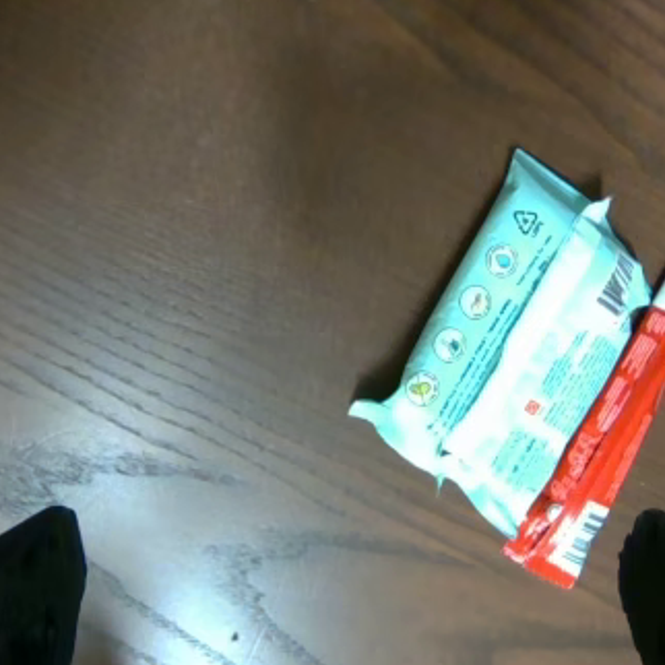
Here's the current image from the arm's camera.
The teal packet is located 17 centimeters from the end effector's fingertips.
